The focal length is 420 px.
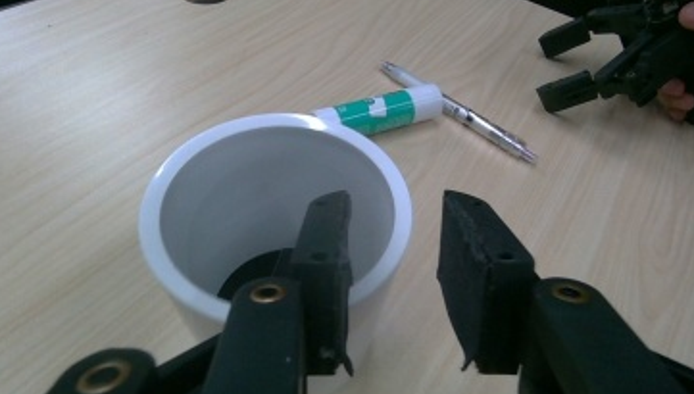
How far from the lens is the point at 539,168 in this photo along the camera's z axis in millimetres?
299

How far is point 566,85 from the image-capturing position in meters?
0.317

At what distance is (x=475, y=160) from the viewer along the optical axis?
298mm

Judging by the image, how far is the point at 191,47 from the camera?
1.166ft

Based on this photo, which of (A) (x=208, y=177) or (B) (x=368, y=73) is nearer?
(A) (x=208, y=177)

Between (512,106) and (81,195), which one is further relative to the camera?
(512,106)

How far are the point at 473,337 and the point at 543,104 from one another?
0.308 metres

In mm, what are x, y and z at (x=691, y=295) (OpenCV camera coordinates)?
(205, 58, 241)

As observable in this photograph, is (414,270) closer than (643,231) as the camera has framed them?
Yes

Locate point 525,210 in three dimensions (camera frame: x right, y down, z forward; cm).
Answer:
(11.8, 0.9, 27.2)

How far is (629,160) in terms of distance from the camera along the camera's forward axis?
31.3 cm

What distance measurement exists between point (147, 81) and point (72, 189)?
10.9cm

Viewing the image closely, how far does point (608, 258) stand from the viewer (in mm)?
253

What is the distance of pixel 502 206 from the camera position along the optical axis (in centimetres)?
27.2

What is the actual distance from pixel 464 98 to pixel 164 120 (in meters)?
0.232

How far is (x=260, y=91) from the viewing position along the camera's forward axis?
0.326 metres

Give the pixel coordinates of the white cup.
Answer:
(277, 221)

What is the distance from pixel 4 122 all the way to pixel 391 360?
0.294 meters
